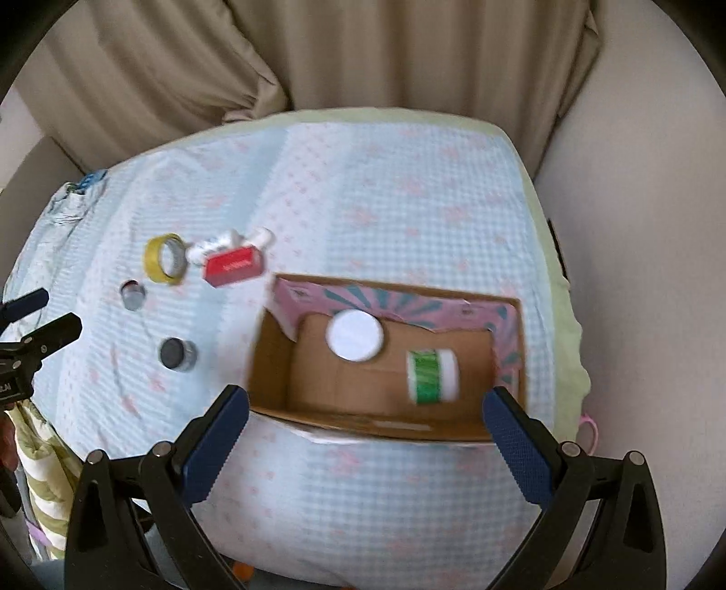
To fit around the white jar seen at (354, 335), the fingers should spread 7.5 cm.
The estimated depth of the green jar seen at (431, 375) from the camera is 30.4 cm.
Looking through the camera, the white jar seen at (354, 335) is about 35.2 cm away.
